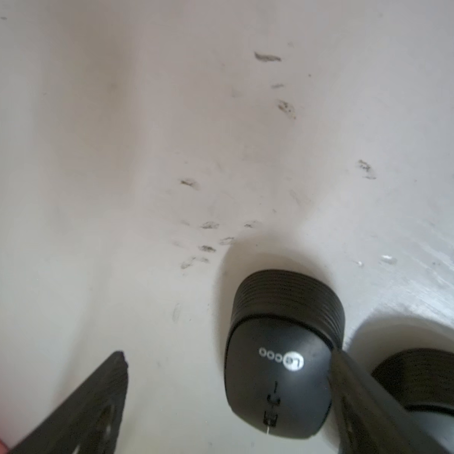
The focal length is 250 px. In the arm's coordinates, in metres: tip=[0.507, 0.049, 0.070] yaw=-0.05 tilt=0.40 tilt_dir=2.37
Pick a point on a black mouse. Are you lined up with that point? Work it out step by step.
Black mouse: at (286, 322)
Spot straight below the gripper: (242, 324)
Gap right in the picture ≈ 0.020 m
Gap up in the picture ≈ 0.007 m
Picture right, in the arm's axes = (cos(yaw), sin(yaw)) = (cos(-0.05), sin(-0.05)) = (0.999, -0.050)
Picture up, in the arm's axes = (-sin(yaw), cos(yaw)) = (0.050, 0.999)
Move = gap right × picture right + gap up × picture up = 0.020 × (0.999, -0.050) + 0.007 × (0.050, 0.999) = (0.020, 0.006) m
Target = tip + move = (0.507, 0.049) + (0.020, 0.006) = (0.527, 0.055) m
Distance to move = √(0.020² + 0.006²) = 0.021 m
Lined up (within 0.02 m)? 0.021 ≥ 0.02, so no
